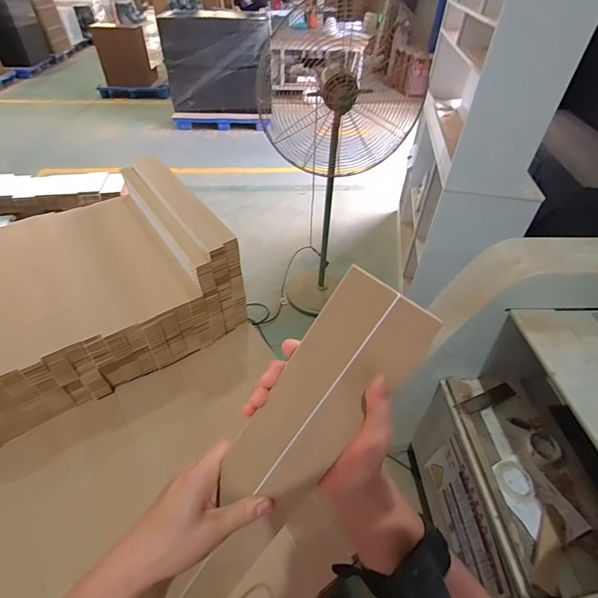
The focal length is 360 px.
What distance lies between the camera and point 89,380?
82.1 centimetres

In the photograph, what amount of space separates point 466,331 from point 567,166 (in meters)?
1.063

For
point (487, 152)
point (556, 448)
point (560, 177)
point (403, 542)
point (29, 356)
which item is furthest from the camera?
point (560, 177)

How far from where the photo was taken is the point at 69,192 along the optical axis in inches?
84.28

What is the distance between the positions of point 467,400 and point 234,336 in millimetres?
721

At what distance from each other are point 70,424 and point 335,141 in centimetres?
143.7

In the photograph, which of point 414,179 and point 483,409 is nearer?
point 483,409

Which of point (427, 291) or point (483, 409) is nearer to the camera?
point (483, 409)

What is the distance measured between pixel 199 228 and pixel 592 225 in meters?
1.617

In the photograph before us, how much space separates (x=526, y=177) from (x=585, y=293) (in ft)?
2.323

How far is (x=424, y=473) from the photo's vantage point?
127.8 cm

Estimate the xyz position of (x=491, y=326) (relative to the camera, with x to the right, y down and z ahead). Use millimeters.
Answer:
(560, 79, 1033)

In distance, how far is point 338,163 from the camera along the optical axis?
1.624 metres

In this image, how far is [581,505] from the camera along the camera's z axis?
2.894 feet

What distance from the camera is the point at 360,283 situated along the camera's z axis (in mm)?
262

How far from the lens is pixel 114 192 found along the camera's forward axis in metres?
2.208

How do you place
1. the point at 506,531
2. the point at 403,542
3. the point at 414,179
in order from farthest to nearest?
the point at 414,179 → the point at 506,531 → the point at 403,542

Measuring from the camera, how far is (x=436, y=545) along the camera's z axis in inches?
12.73

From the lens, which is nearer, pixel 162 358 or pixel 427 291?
pixel 162 358

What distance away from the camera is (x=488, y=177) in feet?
4.812

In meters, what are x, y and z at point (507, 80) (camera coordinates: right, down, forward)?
(0.711, -0.745, 1.214)

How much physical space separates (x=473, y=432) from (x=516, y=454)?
114 mm

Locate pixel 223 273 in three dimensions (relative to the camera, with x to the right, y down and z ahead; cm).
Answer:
(-18.6, -6.2, 87.4)
